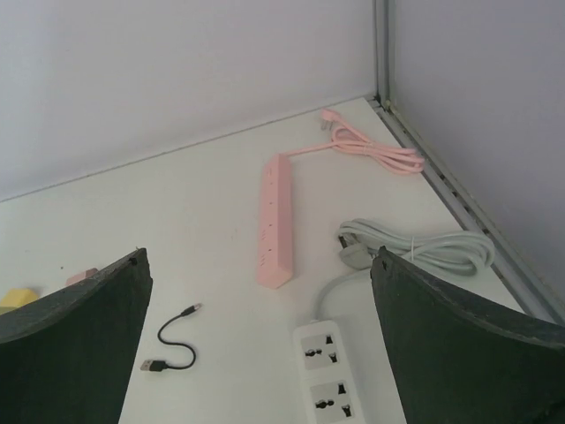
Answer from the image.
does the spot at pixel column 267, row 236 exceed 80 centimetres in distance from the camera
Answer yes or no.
No.
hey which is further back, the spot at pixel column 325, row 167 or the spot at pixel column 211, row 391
The spot at pixel column 325, row 167.
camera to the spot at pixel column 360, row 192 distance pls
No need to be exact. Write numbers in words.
Fifty-six centimetres.
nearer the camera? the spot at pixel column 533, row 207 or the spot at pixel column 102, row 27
The spot at pixel column 533, row 207.
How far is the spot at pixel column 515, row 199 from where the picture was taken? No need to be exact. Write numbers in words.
Forty-six centimetres.
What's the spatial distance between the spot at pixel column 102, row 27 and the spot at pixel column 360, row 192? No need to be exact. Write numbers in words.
Forty-nine centimetres.
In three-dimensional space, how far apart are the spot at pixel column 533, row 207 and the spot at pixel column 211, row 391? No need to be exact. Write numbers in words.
Forty-one centimetres.
